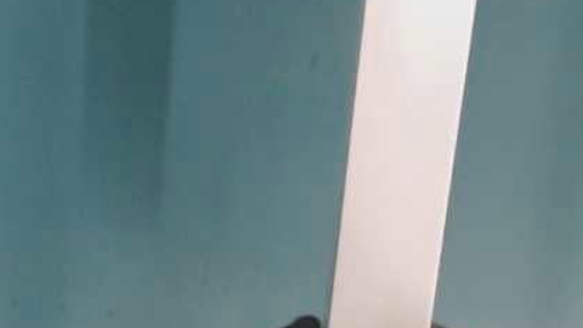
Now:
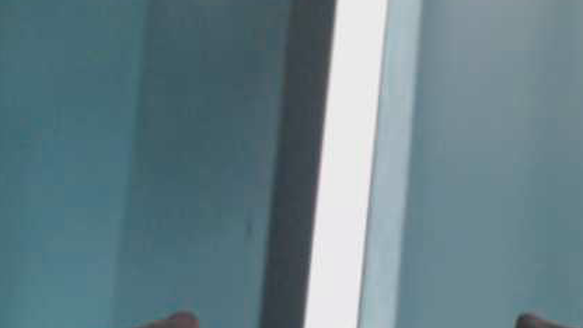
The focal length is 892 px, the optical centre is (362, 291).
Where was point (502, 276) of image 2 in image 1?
[525, 151]
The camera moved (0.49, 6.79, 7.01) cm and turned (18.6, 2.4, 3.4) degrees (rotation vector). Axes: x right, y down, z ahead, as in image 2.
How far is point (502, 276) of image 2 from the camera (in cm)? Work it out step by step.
Same point in image 1: (525, 151)
Lens distortion: small
Without the rotation = (525, 151) rotated by (-18.6, -2.4, -3.4) degrees = (487, 435)
Disparity in y = 435 - 276 = 159 px
Pixels from centre = 435 - 291 = 144 px
Depth = (focal length * move down - pixels from centre * move ahead) / disparity = (892 * 6.79 - 144 * 7.01) / 159 = (6056.68 - 1009.44) / 159 = 5047.24 / 159 = 31.7 cm
